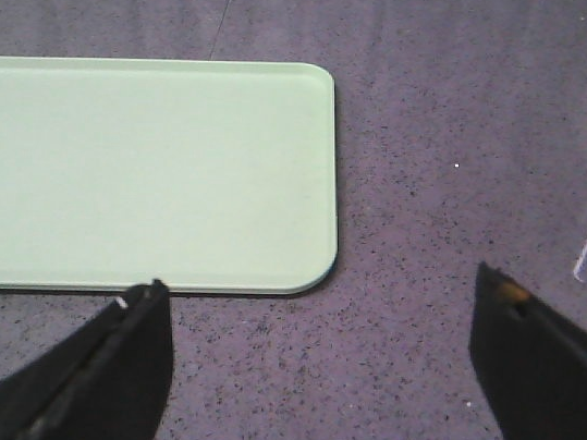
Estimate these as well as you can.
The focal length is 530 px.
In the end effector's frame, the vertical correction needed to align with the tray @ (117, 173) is 78 mm down.
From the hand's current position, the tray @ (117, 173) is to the left.
